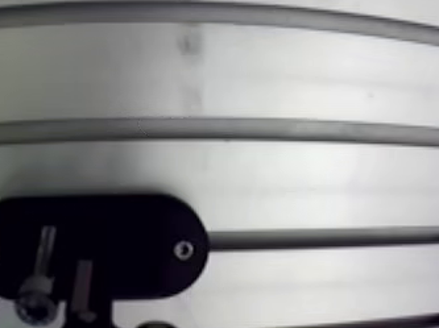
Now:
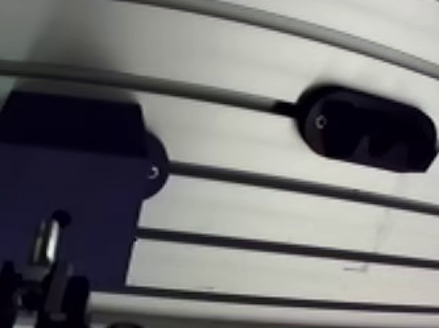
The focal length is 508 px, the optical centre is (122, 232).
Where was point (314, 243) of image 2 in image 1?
out of view
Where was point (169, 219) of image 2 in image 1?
out of view
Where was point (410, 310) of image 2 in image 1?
out of view
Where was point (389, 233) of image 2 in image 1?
out of view
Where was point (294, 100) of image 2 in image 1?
out of view
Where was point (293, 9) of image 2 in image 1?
out of view
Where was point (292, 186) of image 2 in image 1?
out of view
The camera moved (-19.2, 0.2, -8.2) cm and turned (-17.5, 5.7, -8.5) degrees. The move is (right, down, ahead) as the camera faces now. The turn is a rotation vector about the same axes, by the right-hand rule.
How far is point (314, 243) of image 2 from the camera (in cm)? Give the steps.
In image 1: out of view, so can't triangulate
Depth by eye ≈ 34.3 cm
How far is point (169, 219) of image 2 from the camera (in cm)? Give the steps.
In image 1: out of view, so can't triangulate
Depth by eye ≈ 32.6 cm
